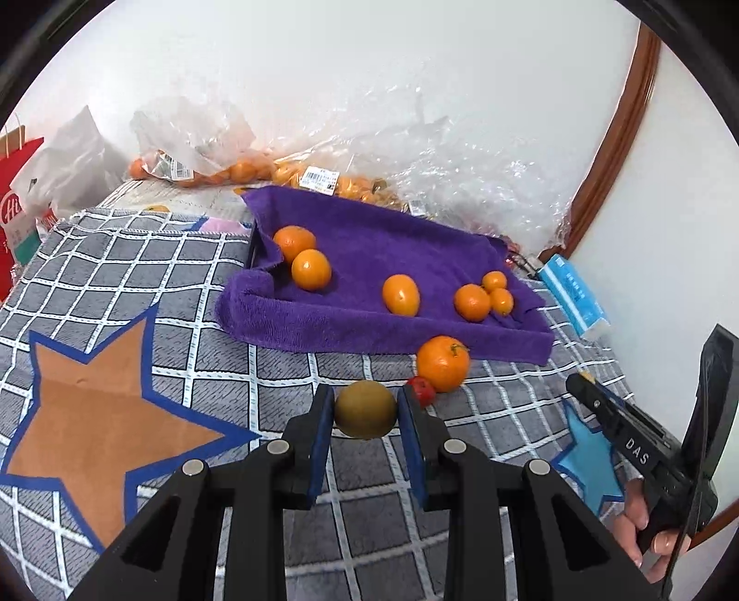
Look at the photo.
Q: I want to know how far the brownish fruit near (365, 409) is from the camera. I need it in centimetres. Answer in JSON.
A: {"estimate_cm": 10.9}
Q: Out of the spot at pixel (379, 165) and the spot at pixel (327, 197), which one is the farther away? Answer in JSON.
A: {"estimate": "spot at pixel (379, 165)"}
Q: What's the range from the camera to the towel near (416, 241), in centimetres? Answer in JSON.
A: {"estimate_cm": 38.0}
